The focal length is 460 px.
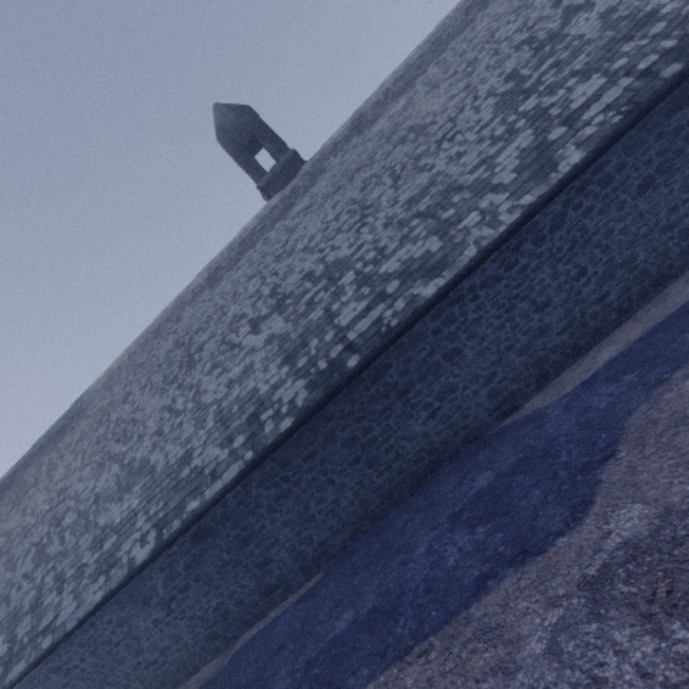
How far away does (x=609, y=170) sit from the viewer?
9.56 m

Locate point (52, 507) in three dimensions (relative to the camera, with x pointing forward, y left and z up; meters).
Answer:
(13.84, 9.56, -5.33)

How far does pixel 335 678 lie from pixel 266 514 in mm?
4413

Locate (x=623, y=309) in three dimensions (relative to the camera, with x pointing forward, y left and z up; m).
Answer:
(9.61, -5.38, 0.65)

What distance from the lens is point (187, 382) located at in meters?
13.2

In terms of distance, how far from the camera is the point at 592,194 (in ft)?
31.4

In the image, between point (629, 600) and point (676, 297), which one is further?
point (676, 297)

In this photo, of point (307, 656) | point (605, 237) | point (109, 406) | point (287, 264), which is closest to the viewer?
point (307, 656)

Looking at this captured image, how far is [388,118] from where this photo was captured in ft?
49.7

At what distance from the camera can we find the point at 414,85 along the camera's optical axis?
15291 millimetres

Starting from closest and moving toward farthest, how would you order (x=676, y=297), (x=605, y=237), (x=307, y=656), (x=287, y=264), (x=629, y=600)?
(x=629, y=600)
(x=307, y=656)
(x=676, y=297)
(x=605, y=237)
(x=287, y=264)

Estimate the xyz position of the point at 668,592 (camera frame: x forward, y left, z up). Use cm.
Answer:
(391, -261, -203)

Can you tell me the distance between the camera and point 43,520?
45.0 ft

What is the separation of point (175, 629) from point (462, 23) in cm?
1928

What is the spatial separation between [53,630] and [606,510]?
42.0 ft

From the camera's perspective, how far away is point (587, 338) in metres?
9.66

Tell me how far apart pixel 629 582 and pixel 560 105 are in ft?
32.0

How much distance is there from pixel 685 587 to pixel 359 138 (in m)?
14.8

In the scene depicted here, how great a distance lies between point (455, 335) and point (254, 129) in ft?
37.4

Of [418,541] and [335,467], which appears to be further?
[335,467]

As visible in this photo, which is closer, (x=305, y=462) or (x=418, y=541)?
(x=418, y=541)

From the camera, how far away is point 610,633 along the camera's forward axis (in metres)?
3.92

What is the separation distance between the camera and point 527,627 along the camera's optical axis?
4.58m
